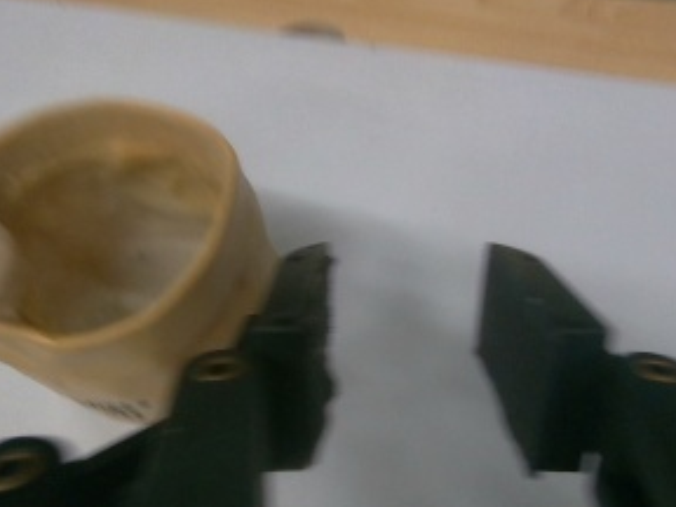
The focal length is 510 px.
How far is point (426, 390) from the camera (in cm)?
16.2
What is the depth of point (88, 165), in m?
0.142
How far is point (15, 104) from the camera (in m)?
0.259
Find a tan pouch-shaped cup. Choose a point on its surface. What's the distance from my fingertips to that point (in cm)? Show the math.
Where the fingertips would meet: pixel (396, 289), depth ~ 11.2 cm
Tan pouch-shaped cup: pixel (109, 181), depth ~ 14.8 cm
Ahead = object depth - fingertip depth = 14.8 - 11.2 = 3.6 cm
Right of the fingertips ~ -8.1 cm
Down from the fingertips ~ -2.9 cm
Total distance = sqrt(ahead**2 + right**2 + down**2) = sqrt(3.6**2 + (-8.1)**2 + (-2.9)**2) = 9.3 cm
